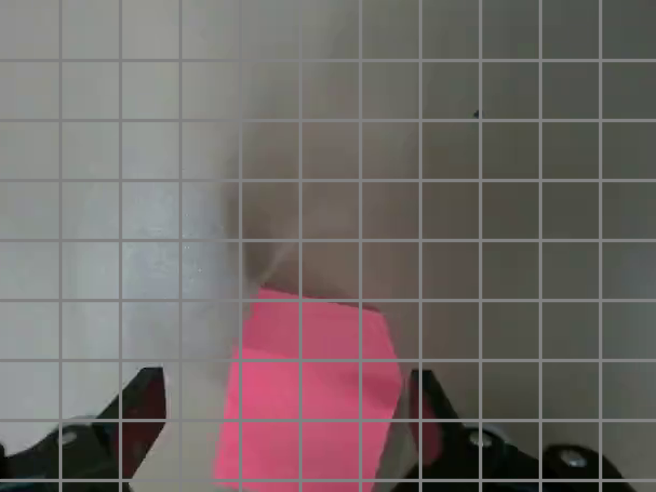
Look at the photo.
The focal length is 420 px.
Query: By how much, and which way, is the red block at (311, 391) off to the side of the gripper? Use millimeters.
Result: Right by 8 mm
